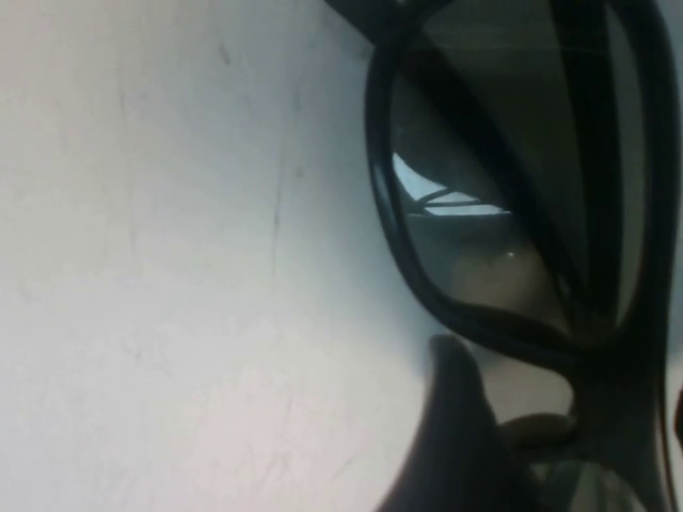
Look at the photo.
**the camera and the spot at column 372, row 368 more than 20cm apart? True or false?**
False.

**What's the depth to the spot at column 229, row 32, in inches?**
4.4in.

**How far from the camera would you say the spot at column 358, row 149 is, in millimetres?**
120mm.

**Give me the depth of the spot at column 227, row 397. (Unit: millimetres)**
135mm.

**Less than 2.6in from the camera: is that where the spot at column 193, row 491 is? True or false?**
False.

